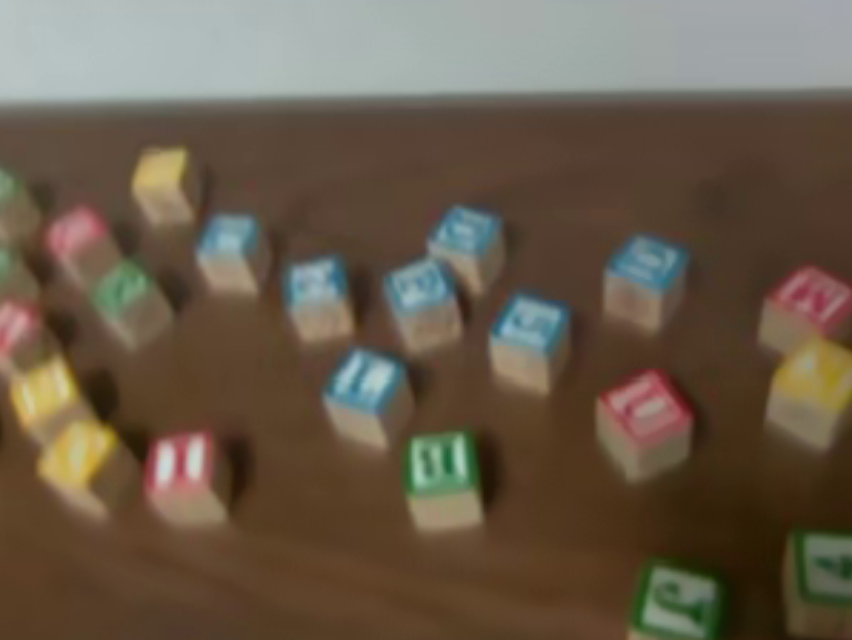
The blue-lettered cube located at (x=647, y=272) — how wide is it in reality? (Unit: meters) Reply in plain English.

Something like 0.039 meters.

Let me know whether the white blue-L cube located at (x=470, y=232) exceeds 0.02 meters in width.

yes

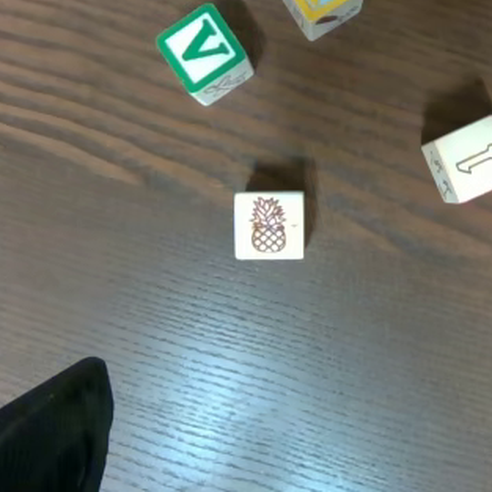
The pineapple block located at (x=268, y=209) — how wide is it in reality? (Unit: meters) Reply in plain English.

Something like 0.030 meters.

